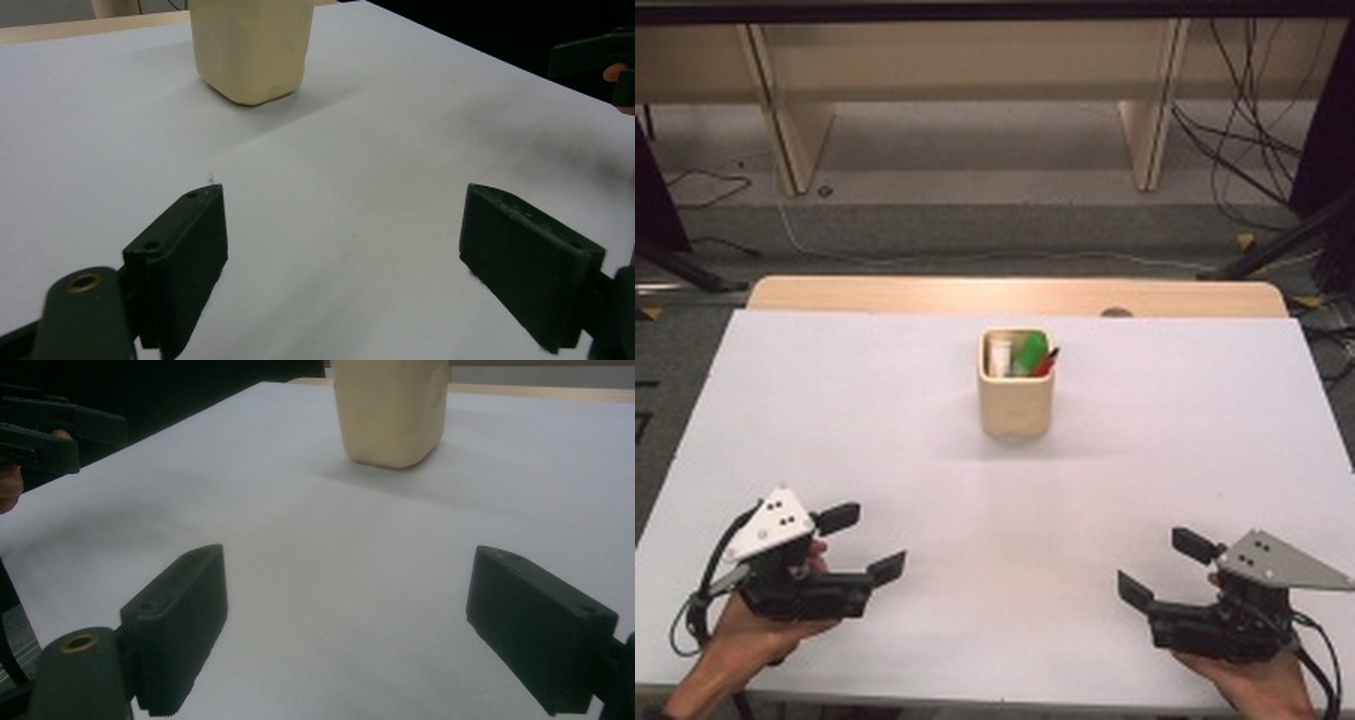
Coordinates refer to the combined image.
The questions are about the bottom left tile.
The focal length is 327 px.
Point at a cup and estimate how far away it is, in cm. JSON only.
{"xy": [390, 410], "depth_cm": 26.8}
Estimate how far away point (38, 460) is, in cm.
21.3
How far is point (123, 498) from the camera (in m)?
0.376
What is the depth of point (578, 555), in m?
0.200
